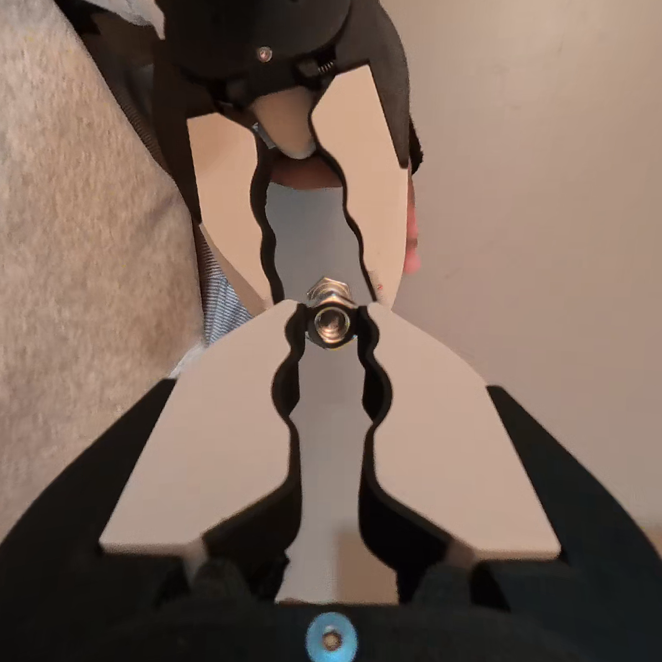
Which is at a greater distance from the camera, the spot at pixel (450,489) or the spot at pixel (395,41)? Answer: spot at pixel (395,41)
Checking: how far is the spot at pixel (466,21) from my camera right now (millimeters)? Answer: 296
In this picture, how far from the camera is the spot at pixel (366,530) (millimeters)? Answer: 77
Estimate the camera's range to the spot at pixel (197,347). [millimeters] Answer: 311
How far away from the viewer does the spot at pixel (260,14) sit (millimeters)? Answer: 167
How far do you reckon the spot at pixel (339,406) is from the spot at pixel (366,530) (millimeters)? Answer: 237
